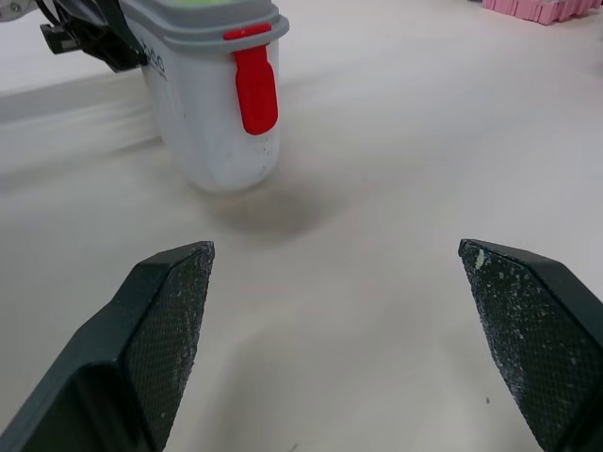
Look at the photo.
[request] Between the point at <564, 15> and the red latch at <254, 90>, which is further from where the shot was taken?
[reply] The point at <564, 15>
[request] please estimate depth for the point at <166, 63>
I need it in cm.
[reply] 15.6 cm
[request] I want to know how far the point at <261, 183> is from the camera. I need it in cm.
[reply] 20.7 cm
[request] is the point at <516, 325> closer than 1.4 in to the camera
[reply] No
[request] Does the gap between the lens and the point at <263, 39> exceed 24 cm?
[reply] No
